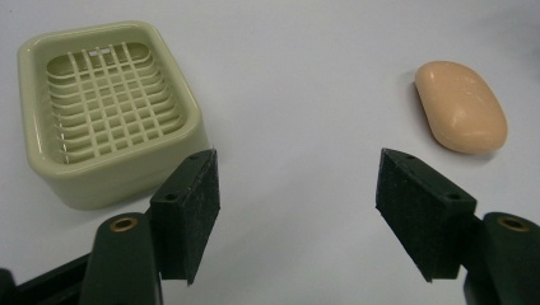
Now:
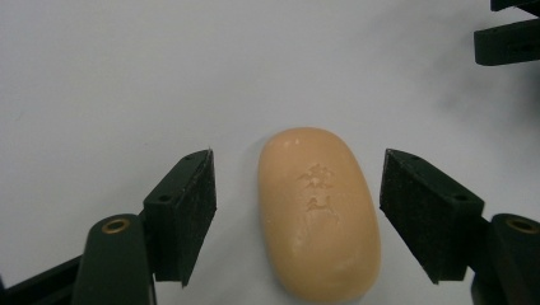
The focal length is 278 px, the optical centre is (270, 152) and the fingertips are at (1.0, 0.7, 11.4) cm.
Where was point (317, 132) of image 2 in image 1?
[457, 64]
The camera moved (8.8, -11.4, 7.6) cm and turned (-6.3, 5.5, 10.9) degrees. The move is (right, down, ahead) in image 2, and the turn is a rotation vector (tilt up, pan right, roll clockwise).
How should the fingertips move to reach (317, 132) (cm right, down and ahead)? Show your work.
Same point in image 1: (457, 64)
Lens distortion: small
Corrected for the turn = (457, 64) rotated by (6.3, -5.5, -10.9) degrees = (406, 3)
Parallax in y = 3 - 132 = -129 px
Pixels from centre = 3 - 152 = -149 px
Depth = (focal length * move down - pixels from centre * move ahead) / parallax = (278 * (-11.4) - (-149) * 7.6) / (-129) = (-3169.2 - (-1132.4)) / (-129) = -2036.8 / (-129) = 15.8 cm
Right of the camera = (x - centre x) * depth / focal length = (317 - 270) * 15.8 / 278 = 2.7 cm
Down from the camera = (y - centre y) * depth / focal length = (132 - 152) * 15.8 / 278 = -1.1 cm
From the fingertips = (right, down, depth) - fingertips = (2.7, -1.1, 15.8) - (1.0, 0.7, 11.4) = (1.7, -1.8, 4.4) cm
Is that point where the fingertips would close? no
